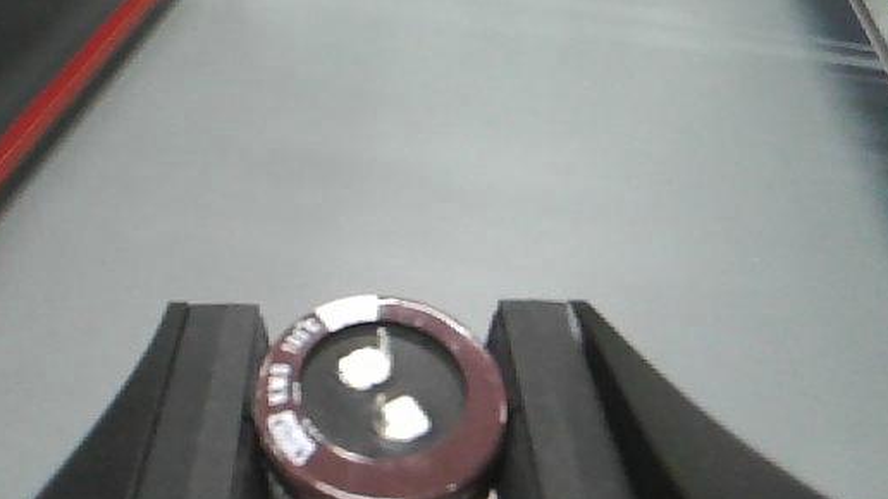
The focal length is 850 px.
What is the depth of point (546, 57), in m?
2.135
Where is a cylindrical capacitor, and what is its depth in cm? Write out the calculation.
Pixel: (379, 398)
Endpoints: (260, 435), (503, 435)
Size in the image = 503 - 260 = 243 px
Actual size ≈ 2.8 cm
Distance from the camera = focal length × actual size / size in the image = 850 × 2.8 / 243 = 9.8 cm
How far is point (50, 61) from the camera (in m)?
1.996
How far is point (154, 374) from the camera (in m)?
0.105
